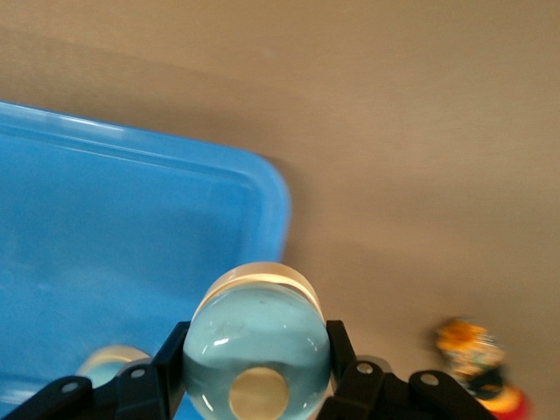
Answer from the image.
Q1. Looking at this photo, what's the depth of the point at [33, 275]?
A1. It's 24.8 centimetres away.

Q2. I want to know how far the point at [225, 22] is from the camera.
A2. Around 21.1 centimetres.

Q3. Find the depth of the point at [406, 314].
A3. It's roughly 26.5 centimetres from the lens.

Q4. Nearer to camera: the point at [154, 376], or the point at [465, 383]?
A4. Should be the point at [154, 376].

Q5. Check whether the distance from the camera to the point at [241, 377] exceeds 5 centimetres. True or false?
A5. True.

